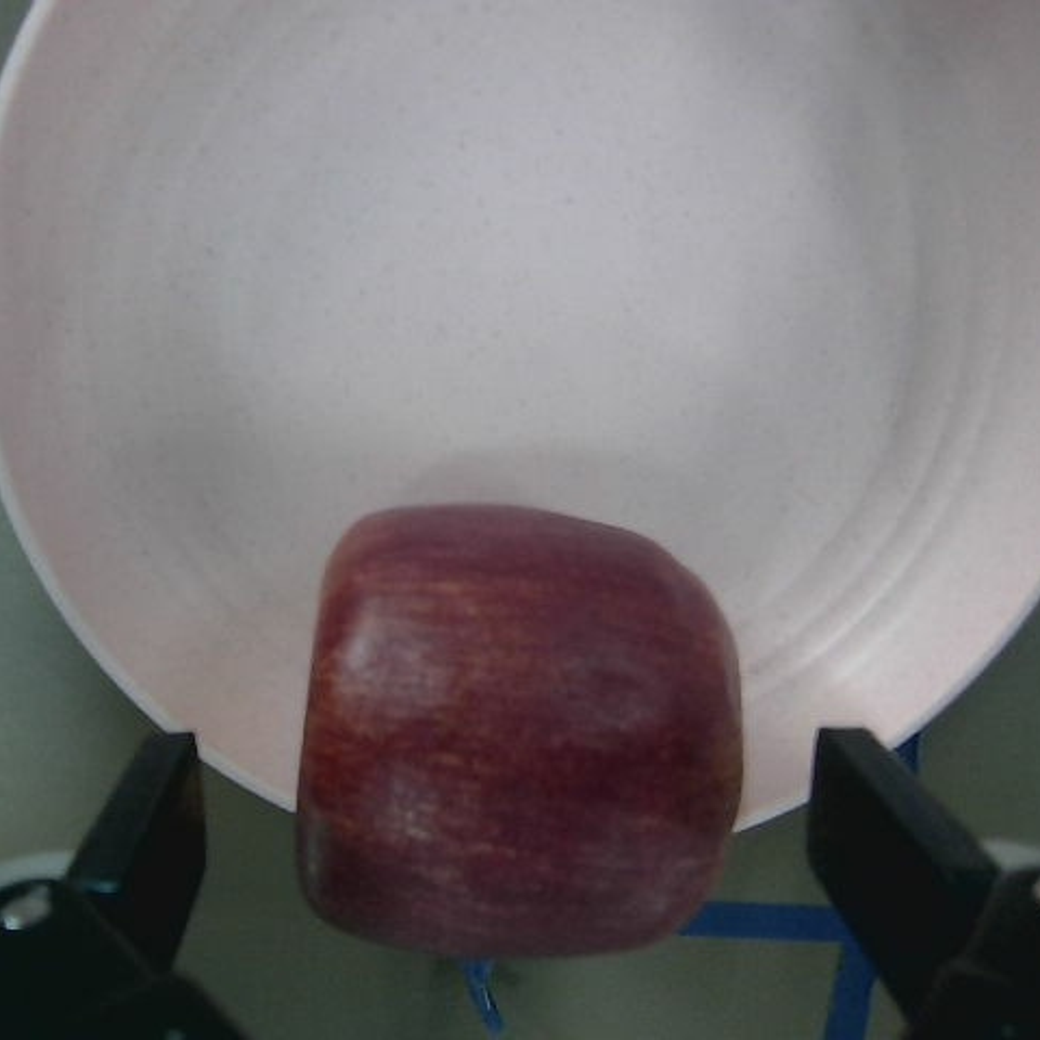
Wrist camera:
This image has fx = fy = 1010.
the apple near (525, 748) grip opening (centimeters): 6.4
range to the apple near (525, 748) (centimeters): 13.7
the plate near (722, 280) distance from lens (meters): 0.191
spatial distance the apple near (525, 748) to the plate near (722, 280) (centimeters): 10.2
